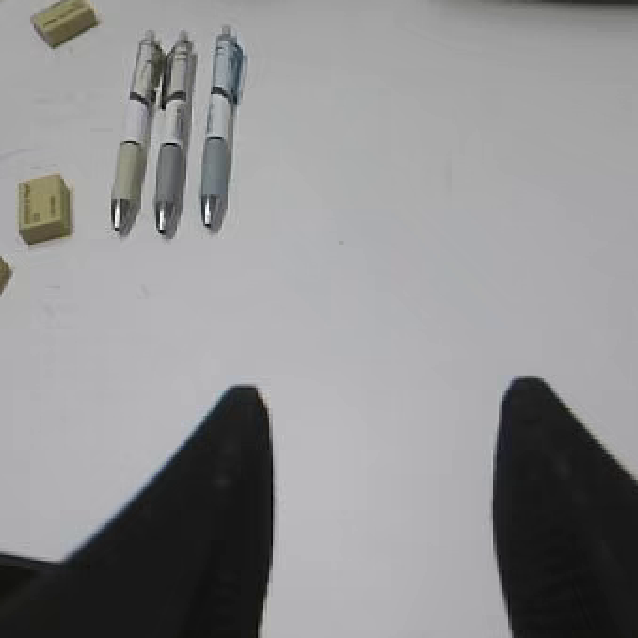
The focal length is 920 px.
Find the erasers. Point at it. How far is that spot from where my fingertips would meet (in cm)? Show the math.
Where the fingertips would meet: pixel (386, 458), depth: about 12.1 cm
Erasers: pixel (42, 206), depth: about 43.8 cm
Ahead = object depth - fingertip depth = 43.8 - 12.1 = 31.7 cm
Right of the fingertips: about -16.6 cm
Down from the fingertips: about -5.3 cm
Straight-line distance = sqrt(ahead^2 + right^2 + down^2) = sqrt(31.7^2 + (-16.6)^2 + (-5.3)^2) = 36.2 cm
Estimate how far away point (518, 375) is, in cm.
37.1
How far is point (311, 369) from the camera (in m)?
0.382
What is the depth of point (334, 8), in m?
0.526
